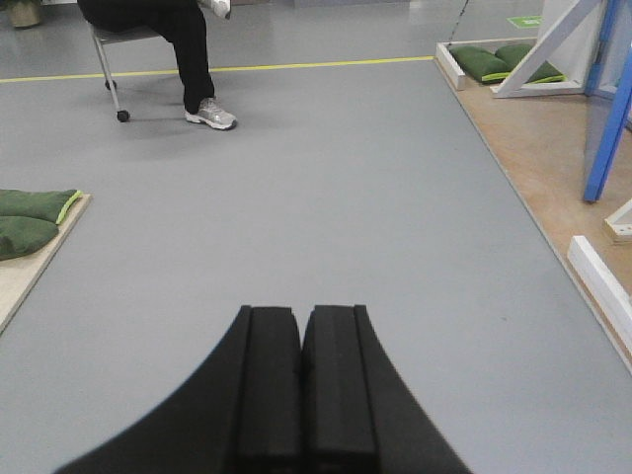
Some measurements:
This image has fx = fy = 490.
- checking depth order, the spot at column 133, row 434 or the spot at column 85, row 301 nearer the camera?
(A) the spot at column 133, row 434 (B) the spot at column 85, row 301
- A
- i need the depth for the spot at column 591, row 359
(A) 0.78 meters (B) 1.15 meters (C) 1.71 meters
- B
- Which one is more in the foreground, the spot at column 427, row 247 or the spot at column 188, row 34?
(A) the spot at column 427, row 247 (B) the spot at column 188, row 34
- A
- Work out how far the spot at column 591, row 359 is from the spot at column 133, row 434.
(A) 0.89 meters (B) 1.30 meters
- B
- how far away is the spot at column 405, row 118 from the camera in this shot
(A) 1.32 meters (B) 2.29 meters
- B
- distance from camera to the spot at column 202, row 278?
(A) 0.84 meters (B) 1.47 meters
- B
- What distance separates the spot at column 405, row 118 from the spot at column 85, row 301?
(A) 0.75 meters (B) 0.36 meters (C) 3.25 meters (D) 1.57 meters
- D
